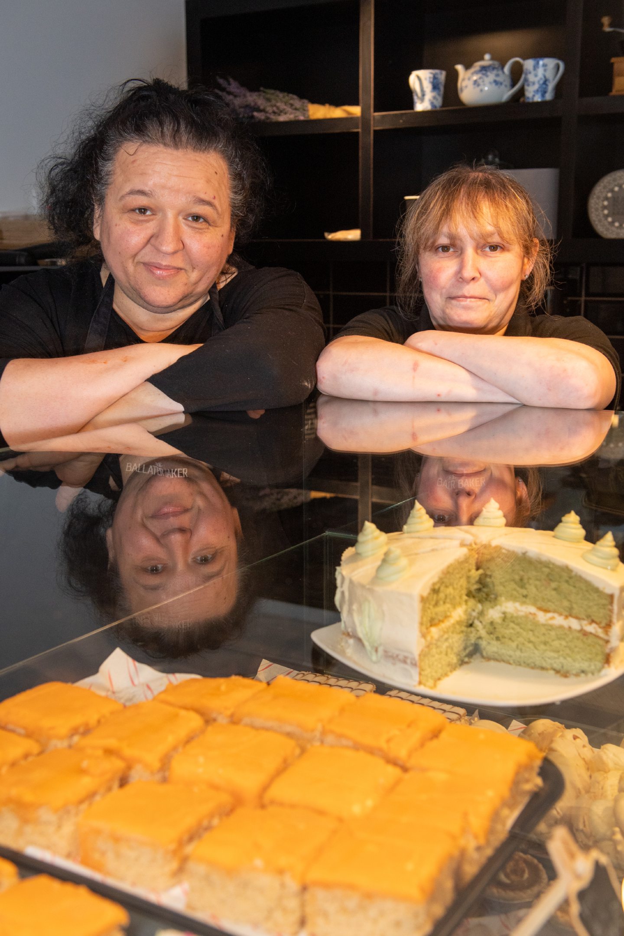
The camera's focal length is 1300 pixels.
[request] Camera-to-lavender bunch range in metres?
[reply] About 2.90 m.
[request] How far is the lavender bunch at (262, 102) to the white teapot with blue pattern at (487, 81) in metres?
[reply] About 0.56 m.
